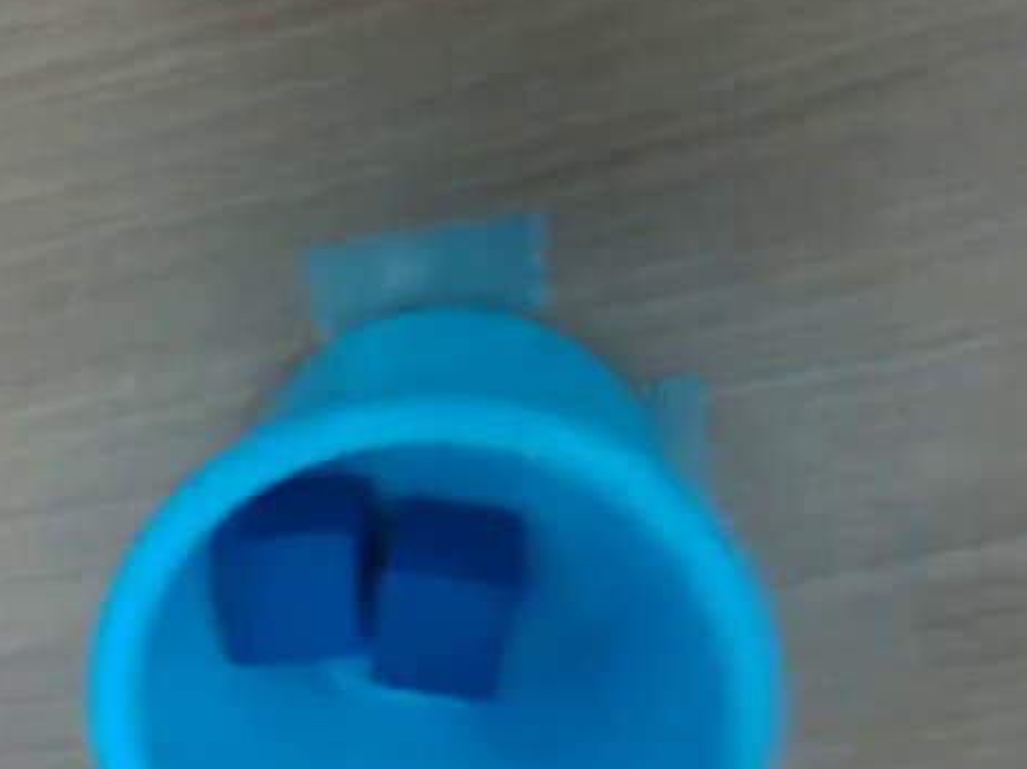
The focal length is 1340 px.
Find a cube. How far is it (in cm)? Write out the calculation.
Pixel: (457, 556)
Endpoints: (432, 693), (463, 504)
Size in pixels = sqrt((463 - 432)^2 + (693 - 504)^2) = 192 px
Real size: about 3.5 cm
Distance = focal length * real size / size in pixels = 1340 * 3.5 / 192 = 24.4 cm
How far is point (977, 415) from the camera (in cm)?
24.8
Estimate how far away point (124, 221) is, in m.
0.249
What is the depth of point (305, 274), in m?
0.250
